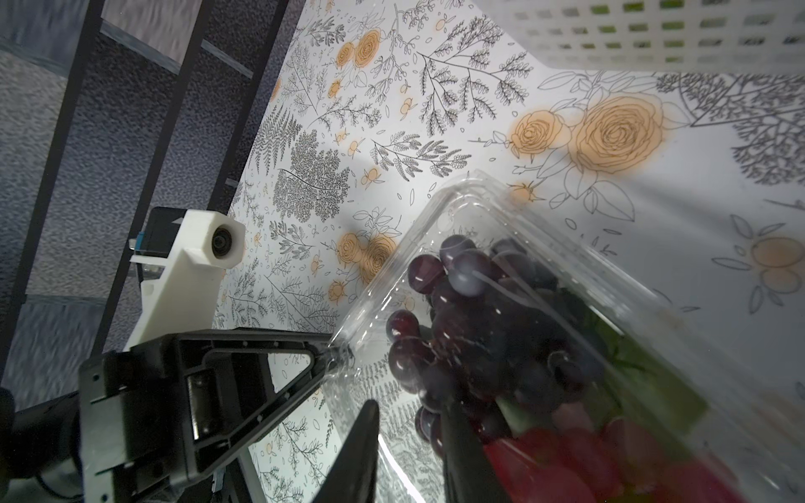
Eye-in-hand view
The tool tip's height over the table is 9 centimetres.
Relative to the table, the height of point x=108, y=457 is 14 centimetres.
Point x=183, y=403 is 12 centimetres above the table.
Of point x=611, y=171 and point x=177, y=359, point x=611, y=171 is lower.
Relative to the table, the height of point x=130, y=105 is 13 centimetres.
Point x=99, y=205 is 14 centimetres above the table.
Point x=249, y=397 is 9 centimetres above the table.
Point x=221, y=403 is 11 centimetres above the table.
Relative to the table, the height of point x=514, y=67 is 0 centimetres.
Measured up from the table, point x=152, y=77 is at 12 centimetres.
